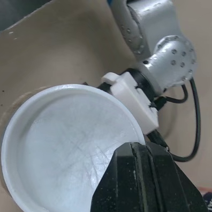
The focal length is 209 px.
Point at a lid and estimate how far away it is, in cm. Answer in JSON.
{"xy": [61, 155], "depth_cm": 10.6}
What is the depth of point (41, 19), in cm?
25.8
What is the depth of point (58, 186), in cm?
10.3
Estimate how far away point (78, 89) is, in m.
0.098
